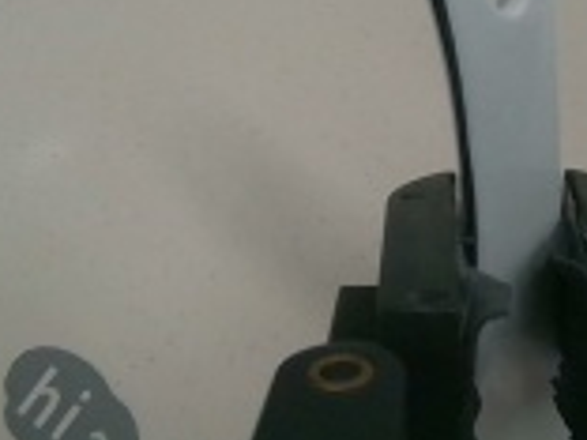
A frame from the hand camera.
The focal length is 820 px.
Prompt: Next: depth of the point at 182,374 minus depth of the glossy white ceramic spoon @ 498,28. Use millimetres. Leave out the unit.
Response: 81

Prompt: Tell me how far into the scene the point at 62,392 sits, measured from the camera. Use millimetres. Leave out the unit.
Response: 166

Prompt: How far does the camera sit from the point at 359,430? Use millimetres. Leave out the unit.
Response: 64

